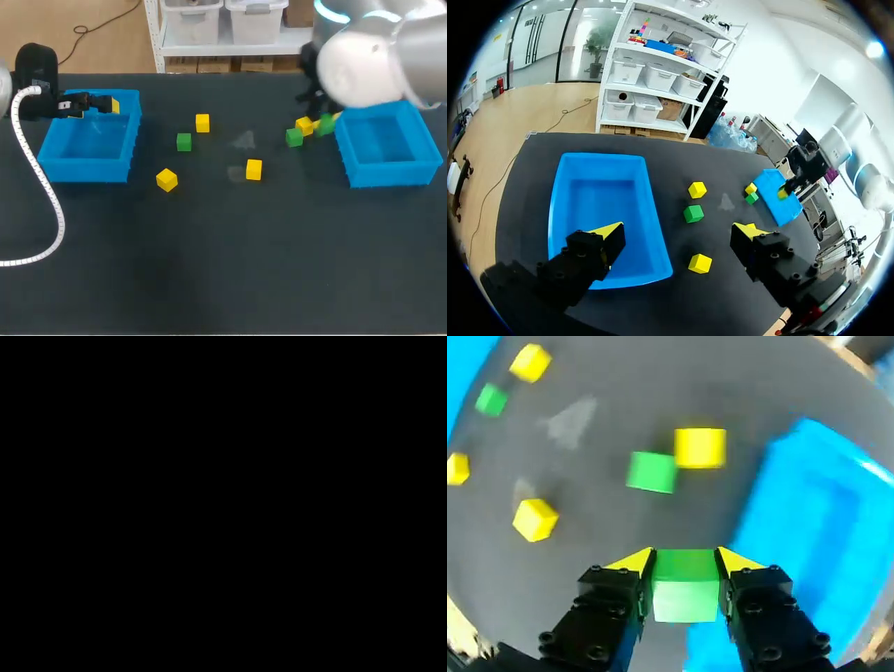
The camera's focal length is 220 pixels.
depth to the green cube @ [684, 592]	9.7 centimeters
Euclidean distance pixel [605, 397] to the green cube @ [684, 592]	19.3 centimeters
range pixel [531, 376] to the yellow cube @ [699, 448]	22.1 centimeters
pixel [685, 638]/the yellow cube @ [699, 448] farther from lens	Pixel [685, 638]
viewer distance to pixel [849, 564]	18.5 centimeters
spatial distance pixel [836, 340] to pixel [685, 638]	166.3 centimeters
